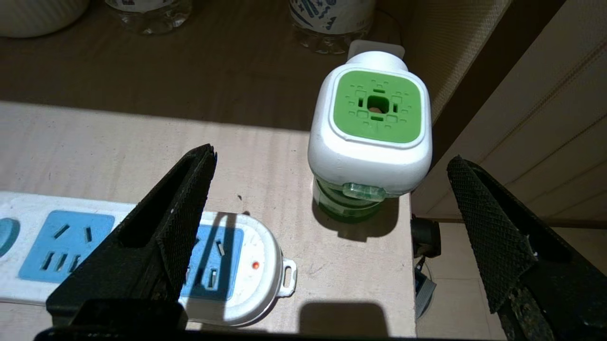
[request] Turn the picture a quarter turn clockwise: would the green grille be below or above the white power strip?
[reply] Below.
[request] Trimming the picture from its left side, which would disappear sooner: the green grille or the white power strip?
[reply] The white power strip.
